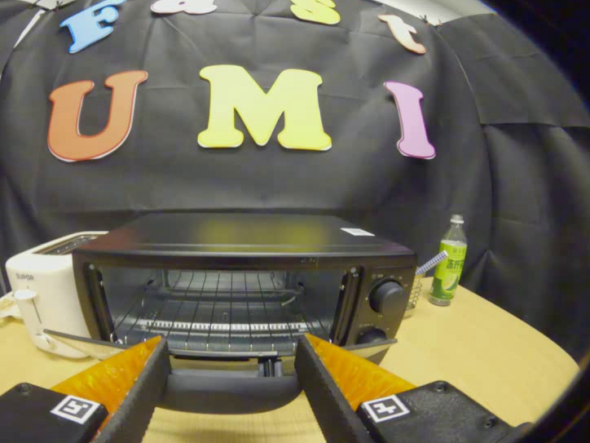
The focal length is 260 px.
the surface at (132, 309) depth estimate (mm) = 276
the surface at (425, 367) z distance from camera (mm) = 284
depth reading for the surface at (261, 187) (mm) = 637
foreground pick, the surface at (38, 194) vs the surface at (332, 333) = surface at (332, 333)
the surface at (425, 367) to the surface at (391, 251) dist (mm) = 228
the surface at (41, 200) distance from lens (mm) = 454
